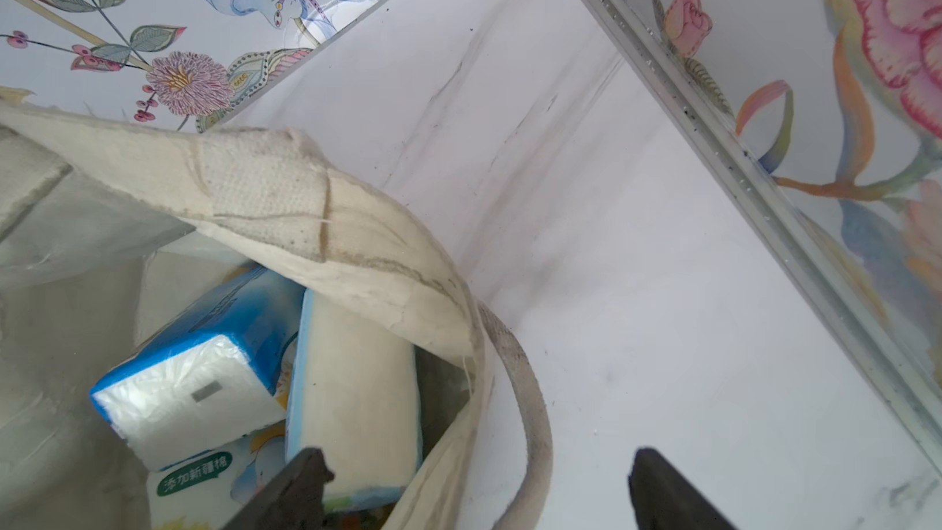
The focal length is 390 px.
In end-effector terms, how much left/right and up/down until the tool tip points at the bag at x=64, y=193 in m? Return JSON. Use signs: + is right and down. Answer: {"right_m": -0.147, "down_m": -0.044}
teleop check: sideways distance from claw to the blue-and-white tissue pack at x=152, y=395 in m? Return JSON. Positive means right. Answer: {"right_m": -0.179}
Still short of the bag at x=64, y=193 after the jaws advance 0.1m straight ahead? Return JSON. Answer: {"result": false}
